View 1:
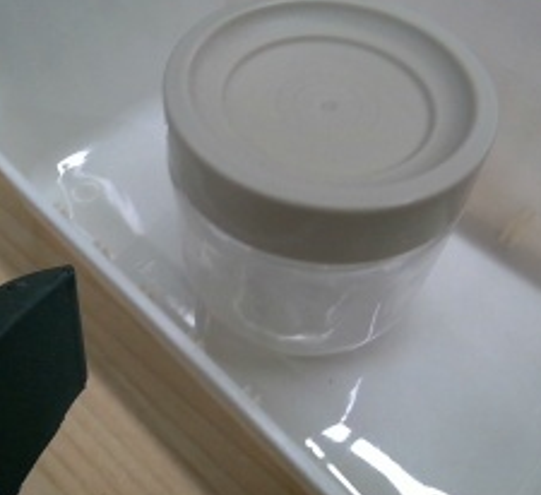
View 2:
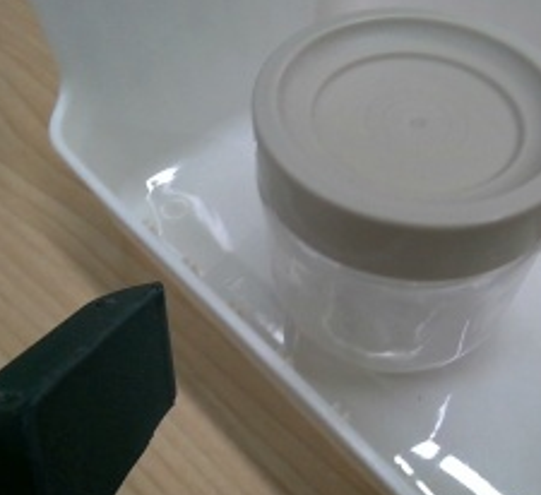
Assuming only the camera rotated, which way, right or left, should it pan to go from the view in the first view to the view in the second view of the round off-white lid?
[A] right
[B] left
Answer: B
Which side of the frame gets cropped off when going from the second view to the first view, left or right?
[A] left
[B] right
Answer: A
